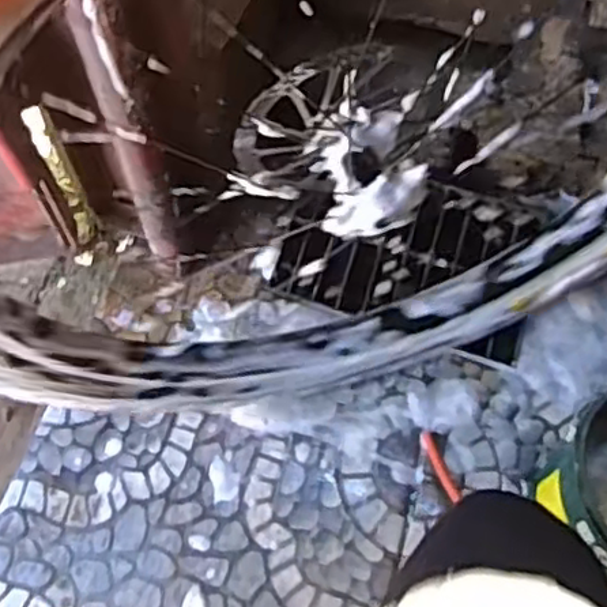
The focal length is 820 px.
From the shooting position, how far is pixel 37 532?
870 millimetres

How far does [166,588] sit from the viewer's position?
2.833ft

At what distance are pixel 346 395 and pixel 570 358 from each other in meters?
0.26

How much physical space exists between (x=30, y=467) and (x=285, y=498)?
0.27m

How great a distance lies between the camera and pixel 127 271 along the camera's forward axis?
3.179 feet

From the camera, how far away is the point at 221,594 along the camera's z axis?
2.840 feet

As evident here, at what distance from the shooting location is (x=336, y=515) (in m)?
0.90

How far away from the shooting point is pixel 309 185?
27.17 inches

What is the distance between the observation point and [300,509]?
0.90 m

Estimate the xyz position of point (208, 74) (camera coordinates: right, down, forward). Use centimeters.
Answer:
(-8.8, -21.3, 73.4)

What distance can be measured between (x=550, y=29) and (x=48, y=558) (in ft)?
2.41

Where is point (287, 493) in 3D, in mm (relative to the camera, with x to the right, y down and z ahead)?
(-18, 189, 903)

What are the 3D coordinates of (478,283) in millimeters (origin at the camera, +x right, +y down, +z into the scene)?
(179, -25, 867)

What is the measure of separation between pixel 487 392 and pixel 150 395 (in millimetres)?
377

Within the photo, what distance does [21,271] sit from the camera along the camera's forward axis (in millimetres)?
989

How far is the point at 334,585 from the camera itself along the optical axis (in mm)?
873
